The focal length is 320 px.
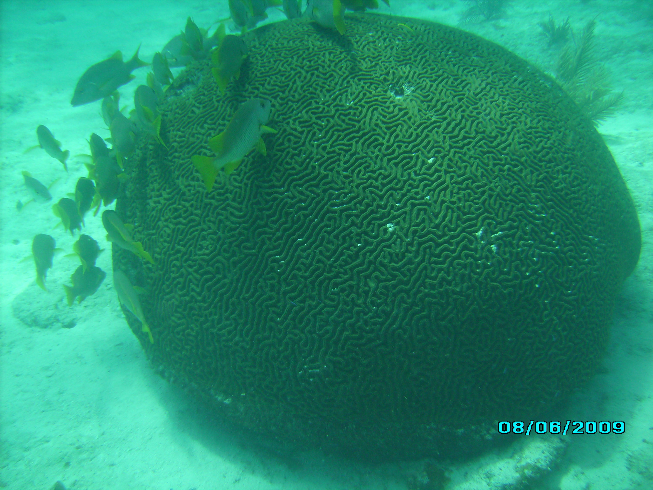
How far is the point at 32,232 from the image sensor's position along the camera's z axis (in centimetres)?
572

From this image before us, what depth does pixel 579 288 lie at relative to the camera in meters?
2.64

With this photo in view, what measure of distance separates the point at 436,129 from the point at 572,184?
1.33 m

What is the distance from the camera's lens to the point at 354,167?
267cm

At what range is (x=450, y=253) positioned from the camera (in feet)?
8.08

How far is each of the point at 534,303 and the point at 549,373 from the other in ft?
2.01

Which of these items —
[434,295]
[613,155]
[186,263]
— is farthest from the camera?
[613,155]

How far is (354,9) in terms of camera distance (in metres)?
3.25

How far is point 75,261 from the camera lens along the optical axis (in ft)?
17.3

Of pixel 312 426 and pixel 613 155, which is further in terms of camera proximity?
pixel 613 155

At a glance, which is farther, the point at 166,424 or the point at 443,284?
the point at 166,424

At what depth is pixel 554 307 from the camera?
8.40 ft

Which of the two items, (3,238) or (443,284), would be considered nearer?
(443,284)

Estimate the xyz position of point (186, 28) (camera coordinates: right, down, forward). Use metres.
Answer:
(-1.61, -2.49, 3.65)

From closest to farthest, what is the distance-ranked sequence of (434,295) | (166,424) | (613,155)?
(434,295), (166,424), (613,155)

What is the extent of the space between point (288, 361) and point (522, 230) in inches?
86.2

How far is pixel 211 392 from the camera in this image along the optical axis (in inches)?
117

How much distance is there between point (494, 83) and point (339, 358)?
297 centimetres

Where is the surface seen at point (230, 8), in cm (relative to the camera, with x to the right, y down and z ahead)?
(-101, -249, 334)

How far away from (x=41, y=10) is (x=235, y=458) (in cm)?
2261

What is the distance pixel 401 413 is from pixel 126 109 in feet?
29.7

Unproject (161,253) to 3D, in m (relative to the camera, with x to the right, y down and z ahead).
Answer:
(-1.57, 0.08, 3.01)

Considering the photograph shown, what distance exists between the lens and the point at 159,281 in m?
3.03
